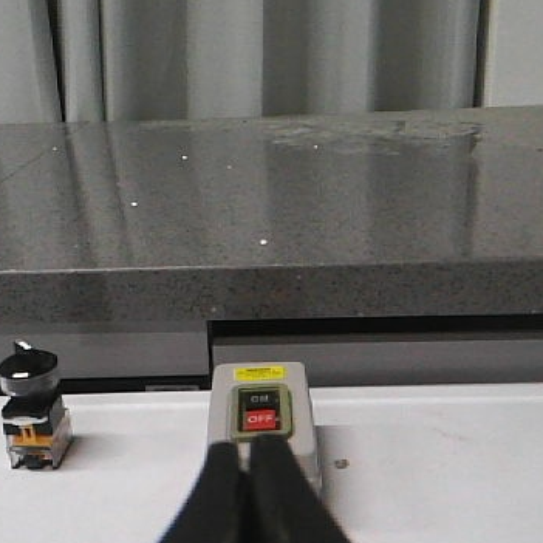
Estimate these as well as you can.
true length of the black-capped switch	2.9 inches.
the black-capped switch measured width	1.3 inches.
